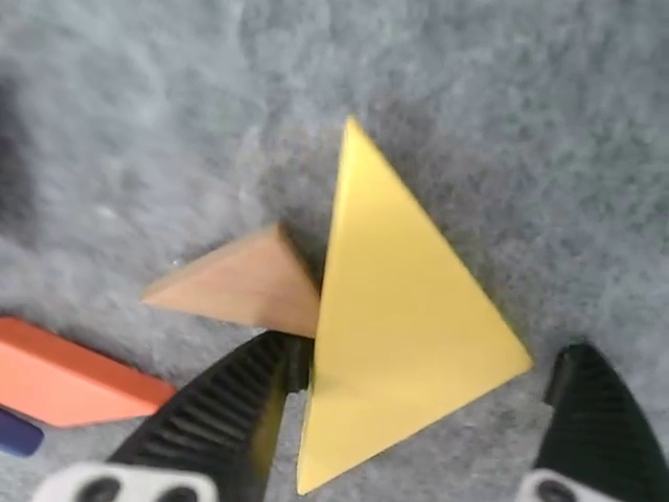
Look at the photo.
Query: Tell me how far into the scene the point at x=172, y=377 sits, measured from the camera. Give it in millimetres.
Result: Approximately 131 millimetres
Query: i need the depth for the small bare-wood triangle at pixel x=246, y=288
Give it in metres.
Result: Approximately 0.104 metres
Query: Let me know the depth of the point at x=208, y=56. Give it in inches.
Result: Approximately 3.4 inches
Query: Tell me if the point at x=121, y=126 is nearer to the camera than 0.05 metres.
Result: No
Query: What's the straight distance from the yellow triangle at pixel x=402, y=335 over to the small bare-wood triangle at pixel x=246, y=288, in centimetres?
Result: Approximately 3.6 centimetres
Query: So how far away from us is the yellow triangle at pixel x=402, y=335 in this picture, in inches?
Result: Approximately 4.1 inches
